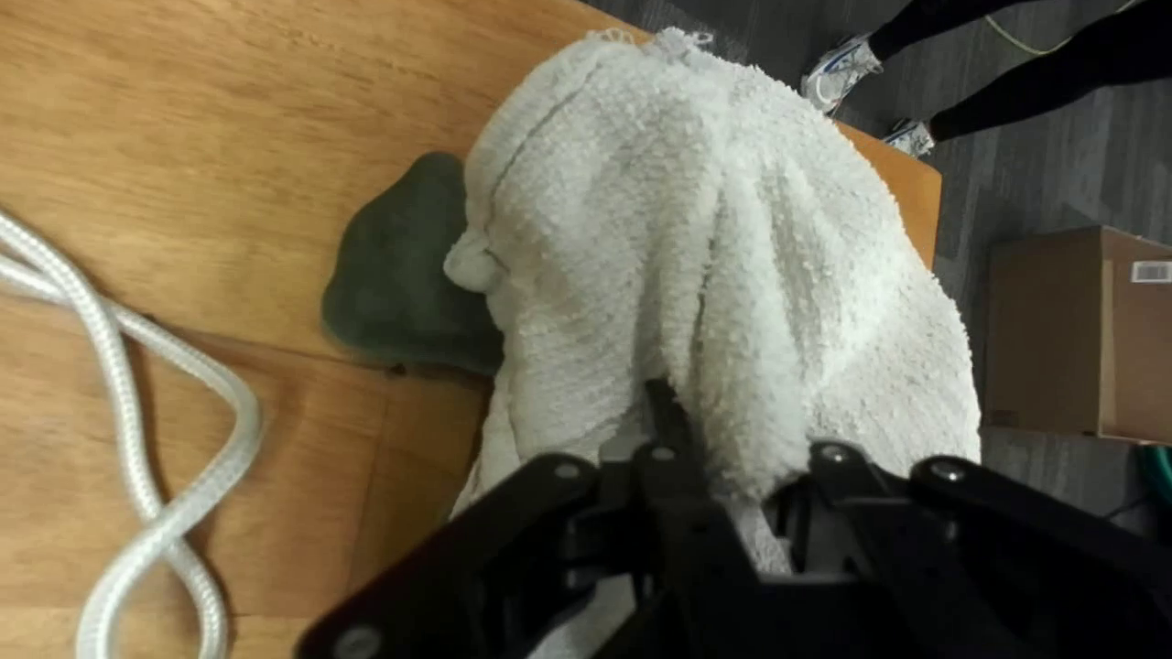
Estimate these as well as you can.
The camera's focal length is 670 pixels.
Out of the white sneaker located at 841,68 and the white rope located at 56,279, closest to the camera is the white rope.
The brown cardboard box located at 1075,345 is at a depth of 1410 mm.
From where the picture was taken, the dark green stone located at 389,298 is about 205 mm away.
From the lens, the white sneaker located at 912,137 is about 1467 mm away.
